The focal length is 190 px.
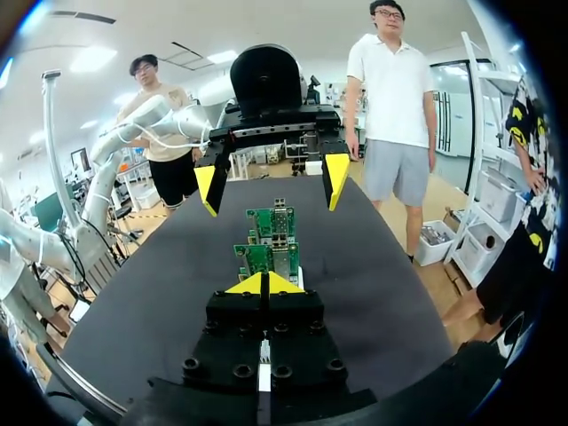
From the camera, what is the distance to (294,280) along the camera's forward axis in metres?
0.202

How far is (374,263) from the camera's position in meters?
0.308

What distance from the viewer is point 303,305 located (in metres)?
0.064

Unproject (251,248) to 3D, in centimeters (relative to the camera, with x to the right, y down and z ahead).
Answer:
(-2.2, 4.2, 18.7)

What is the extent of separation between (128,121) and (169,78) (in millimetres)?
4639

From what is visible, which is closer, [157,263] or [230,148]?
[230,148]

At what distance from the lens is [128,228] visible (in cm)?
211.7

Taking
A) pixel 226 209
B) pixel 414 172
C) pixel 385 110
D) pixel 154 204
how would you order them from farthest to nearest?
pixel 154 204
pixel 414 172
pixel 385 110
pixel 226 209

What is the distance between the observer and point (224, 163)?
6.63 inches

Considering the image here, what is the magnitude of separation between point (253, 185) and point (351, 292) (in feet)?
1.895

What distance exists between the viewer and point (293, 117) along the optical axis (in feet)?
0.568

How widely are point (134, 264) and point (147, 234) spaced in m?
2.003

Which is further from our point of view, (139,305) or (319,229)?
(319,229)

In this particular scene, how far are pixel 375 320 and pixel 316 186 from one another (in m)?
0.518

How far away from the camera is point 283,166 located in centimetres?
343.1

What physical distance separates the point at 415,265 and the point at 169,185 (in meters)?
1.820

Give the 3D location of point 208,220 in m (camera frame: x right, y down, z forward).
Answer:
(-0.196, 0.039, 0.546)

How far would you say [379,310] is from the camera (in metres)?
0.219

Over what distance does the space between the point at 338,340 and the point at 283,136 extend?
0.265 meters

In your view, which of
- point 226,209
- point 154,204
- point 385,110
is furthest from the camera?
point 154,204

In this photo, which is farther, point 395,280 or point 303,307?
point 395,280

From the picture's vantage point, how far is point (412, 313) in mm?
191

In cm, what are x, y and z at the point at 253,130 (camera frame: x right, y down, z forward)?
(-2.0, -8.1, 18.3)
